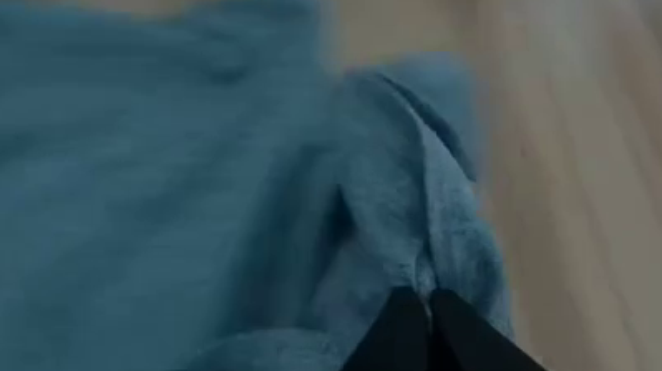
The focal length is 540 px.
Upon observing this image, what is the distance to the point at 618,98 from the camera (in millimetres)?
280

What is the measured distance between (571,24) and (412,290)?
0.843ft

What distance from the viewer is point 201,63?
0.751 feet

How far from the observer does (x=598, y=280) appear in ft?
0.73

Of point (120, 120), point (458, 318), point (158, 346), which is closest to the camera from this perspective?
point (458, 318)

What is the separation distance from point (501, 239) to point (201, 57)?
5.74 inches

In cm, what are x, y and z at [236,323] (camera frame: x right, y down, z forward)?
(-3.0, 4.5, 17.4)

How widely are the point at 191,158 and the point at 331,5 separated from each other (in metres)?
0.11

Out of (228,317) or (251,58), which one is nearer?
(228,317)

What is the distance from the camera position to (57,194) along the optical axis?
0.19 m

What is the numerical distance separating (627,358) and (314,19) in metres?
0.20

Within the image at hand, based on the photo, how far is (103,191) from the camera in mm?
195

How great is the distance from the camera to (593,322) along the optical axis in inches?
8.32

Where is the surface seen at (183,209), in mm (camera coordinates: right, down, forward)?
(-52, 9, 194)

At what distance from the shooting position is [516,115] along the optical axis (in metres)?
0.26

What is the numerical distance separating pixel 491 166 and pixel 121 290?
15.9cm

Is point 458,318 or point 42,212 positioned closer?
point 458,318

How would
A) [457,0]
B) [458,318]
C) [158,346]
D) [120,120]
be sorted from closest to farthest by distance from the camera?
[458,318] → [158,346] → [120,120] → [457,0]

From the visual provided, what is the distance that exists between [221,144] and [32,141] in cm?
6.5

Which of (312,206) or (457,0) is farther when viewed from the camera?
(457,0)

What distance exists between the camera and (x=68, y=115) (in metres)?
0.21

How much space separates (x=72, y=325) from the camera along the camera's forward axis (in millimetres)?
172

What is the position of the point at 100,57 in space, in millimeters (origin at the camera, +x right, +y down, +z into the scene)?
(-90, -50, 222)
